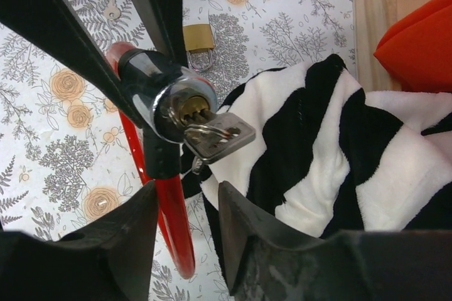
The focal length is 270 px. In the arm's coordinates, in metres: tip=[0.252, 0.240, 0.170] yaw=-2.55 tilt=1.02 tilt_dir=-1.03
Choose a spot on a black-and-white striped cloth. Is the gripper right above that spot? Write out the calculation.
Black-and-white striped cloth: at (343, 166)
Going straight down, the gripper lands at: (188, 186)
Error right in the picture ≈ 0.142 m
Error up in the picture ≈ 0.018 m
Picture right, in the arm's axes = (cos(yaw), sin(yaw)) = (cos(-2.55), sin(-2.55)) = (-0.830, -0.558)
Picture up, in the arm's axes = (-sin(yaw), cos(yaw)) = (0.558, -0.830)
Move = error right × picture right + error up × picture up = 0.142 × (-0.830, -0.558) + 0.018 × (0.558, -0.830) = (-0.108, -0.094) m
New position = tip + move = (0.252, 0.240) + (-0.108, -0.094) = (0.144, 0.146) m
Length of the move = √((-0.108)² + (-0.094)²) = 0.143 m
Lined up (within 0.02 m)? 0.143 ≥ 0.02, so no
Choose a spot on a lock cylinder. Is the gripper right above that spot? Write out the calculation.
Lock cylinder: at (171, 94)
Going straight down, the gripper lands at: (188, 186)
Error right in the picture ≈ -0.009 m
Error up in the picture ≈ 0.028 m
Picture right, in the arm's axes = (cos(yaw), sin(yaw)) = (cos(-2.55), sin(-2.55)) = (-0.830, -0.558)
Picture up, in the arm's axes = (-sin(yaw), cos(yaw)) = (0.558, -0.830)
Move = error right × picture right + error up × picture up = -0.009 × (-0.830, -0.558) + 0.028 × (0.558, -0.830) = (0.023, -0.018) m
New position = tip + move = (0.252, 0.240) + (0.023, -0.018) = (0.275, 0.222) m
Length of the move = √(0.023² + (-0.018)²) = 0.029 m
Lined up (within 0.02 m)? 0.029 ≥ 0.02, so no
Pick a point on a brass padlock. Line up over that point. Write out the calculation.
Brass padlock: at (198, 36)
Going straight down, the gripper lands at: (188, 186)
Error right in the picture ≈ 0.021 m
Error up in the picture ≈ 0.182 m
Picture right, in the arm's axes = (cos(yaw), sin(yaw)) = (cos(-2.55), sin(-2.55)) = (-0.830, -0.558)
Picture up, in the arm's axes = (-sin(yaw), cos(yaw)) = (0.558, -0.830)
Move = error right × picture right + error up × picture up = 0.021 × (-0.830, -0.558) + 0.182 × (0.558, -0.830) = (0.084, -0.163) m
New position = tip + move = (0.252, 0.240) + (0.084, -0.163) = (0.336, 0.077) m
Length of the move = √(0.084² + (-0.163)²) = 0.183 m
Lined up before moving (within 0.02 m)? 0.183 ≥ 0.02, so no
